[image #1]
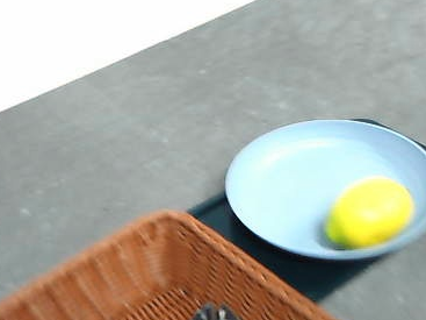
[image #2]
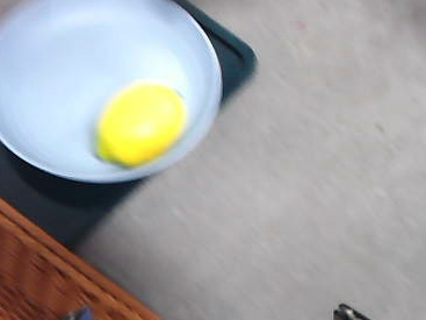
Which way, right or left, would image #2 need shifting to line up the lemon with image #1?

Right

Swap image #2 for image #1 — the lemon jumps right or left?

Right

